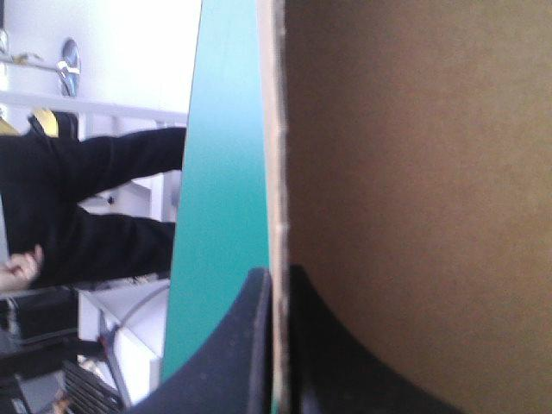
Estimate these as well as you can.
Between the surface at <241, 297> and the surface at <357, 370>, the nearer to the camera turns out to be the surface at <357, 370>.
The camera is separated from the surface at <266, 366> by 8 cm.
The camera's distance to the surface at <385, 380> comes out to 7 cm.
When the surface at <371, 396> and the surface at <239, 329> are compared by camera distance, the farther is the surface at <239, 329>.
